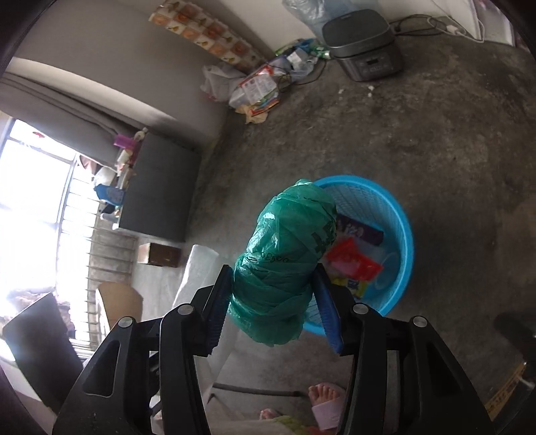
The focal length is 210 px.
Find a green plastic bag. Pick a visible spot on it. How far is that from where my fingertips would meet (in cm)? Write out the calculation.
Where the fingertips would meet: pixel (276, 276), depth ≈ 12.9 cm
Green plastic bag: pixel (287, 261), depth ≈ 10.2 cm
Ahead = object depth - fingertip depth = 10.2 - 12.9 = -2.7 cm
Right of the fingertips ≈ 0.5 cm
Down from the fingertips ≈ -1.6 cm
Total distance = sqrt(ahead^2 + right^2 + down^2) = sqrt((-2.7)^2 + 0.5^2 + (-1.6)^2) = 3.2 cm
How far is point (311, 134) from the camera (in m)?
0.66
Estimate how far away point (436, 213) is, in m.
0.36
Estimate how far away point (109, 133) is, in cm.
94.3
